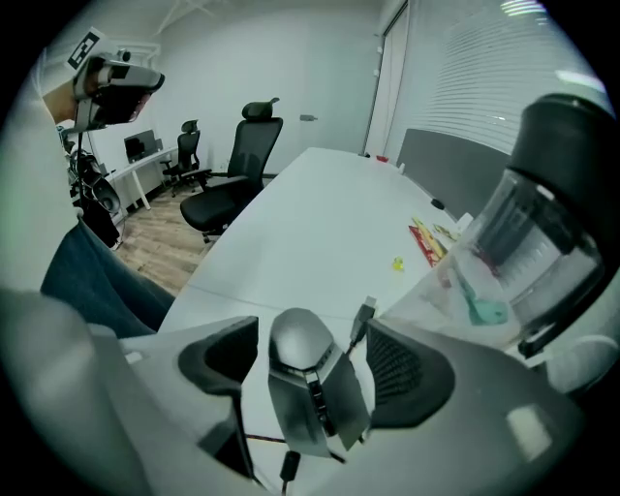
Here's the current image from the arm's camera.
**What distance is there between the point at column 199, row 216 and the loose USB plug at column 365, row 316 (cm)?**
Taking depth into account, the point at column 199, row 216 and the loose USB plug at column 365, row 316 are 97.9 centimetres apart.

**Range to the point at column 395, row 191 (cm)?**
The point at column 395, row 191 has a depth from the camera of 45.9 centimetres.

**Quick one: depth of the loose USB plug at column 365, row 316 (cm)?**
The loose USB plug at column 365, row 316 appears at a camera distance of 13.8 centimetres.

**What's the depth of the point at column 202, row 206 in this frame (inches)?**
The point at column 202, row 206 is at a depth of 32.3 inches.

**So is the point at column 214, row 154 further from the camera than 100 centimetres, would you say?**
Yes

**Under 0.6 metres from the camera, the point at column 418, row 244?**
Yes

